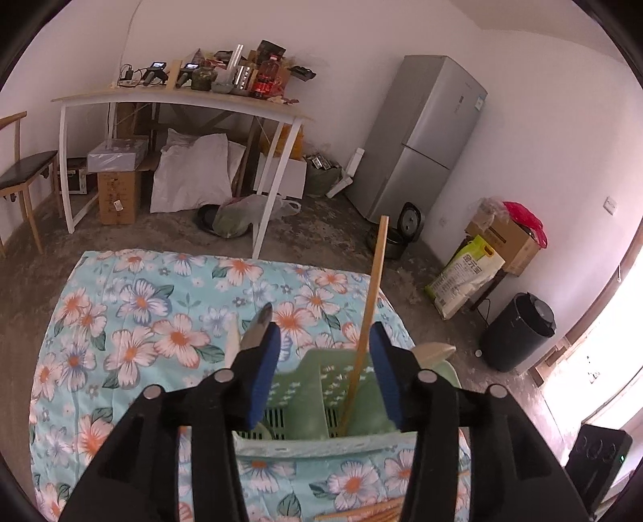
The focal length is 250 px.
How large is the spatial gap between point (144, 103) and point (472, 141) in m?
2.574

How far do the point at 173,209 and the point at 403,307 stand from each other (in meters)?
1.422

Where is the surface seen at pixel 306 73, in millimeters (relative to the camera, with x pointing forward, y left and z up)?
(1428, 112, 1487)

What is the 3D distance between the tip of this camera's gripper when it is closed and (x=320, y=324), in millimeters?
204

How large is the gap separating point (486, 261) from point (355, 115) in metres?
1.606

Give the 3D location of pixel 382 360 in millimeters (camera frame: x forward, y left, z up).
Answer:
(92, -24, -36)

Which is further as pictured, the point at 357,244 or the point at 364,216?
the point at 364,216

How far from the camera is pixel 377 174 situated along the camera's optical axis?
1.883 metres

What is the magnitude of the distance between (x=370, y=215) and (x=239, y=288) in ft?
5.846

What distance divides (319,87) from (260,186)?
105.6 cm

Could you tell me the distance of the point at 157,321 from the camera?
0.235 metres

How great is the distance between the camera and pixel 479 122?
60.83 inches

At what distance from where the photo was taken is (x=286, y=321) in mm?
317

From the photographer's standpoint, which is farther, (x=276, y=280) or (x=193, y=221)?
(x=193, y=221)

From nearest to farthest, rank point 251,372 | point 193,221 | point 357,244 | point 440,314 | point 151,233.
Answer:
point 251,372 < point 151,233 < point 193,221 < point 440,314 < point 357,244

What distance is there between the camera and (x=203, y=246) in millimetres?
1101

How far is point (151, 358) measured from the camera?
20.1 cm

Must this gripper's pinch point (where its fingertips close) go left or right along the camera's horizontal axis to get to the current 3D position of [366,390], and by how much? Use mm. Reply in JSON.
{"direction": "right", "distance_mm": 42}

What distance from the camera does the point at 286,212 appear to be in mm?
1420

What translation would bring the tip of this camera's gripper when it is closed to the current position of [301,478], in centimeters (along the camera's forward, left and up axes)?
(4.9, 2.0, -17.1)

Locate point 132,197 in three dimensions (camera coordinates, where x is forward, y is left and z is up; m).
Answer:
(0.921, 0.933, 0.361)

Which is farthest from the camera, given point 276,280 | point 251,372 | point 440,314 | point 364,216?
point 364,216

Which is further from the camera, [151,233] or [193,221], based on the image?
[193,221]

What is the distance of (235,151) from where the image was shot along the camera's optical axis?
128.4cm

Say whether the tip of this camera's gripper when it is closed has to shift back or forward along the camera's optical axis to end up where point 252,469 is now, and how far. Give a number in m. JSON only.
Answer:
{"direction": "forward", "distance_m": 0.042}

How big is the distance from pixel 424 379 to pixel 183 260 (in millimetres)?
338

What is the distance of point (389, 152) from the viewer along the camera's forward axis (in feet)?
5.733
